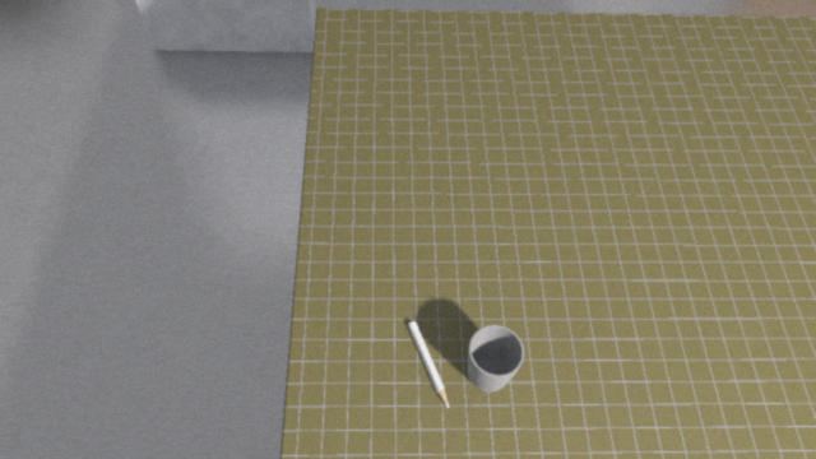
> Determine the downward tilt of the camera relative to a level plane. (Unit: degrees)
58
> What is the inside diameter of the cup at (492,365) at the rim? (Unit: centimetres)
4.7
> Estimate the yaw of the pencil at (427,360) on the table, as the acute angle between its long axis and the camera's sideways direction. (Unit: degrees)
68
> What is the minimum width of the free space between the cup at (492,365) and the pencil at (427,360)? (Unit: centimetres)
2.7
